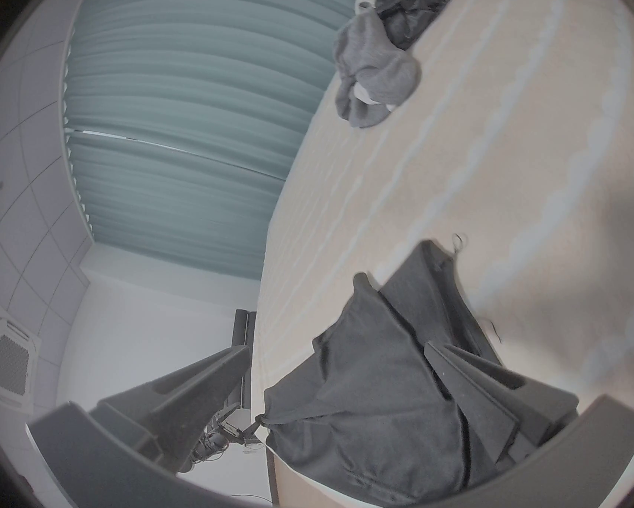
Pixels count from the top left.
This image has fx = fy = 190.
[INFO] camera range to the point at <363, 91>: 25 centimetres.
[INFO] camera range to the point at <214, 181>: 156 centimetres.
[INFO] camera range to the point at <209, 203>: 172 centimetres.
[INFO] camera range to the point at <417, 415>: 11 centimetres.
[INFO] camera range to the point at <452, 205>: 13 centimetres.
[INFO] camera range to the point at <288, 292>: 51 centimetres.
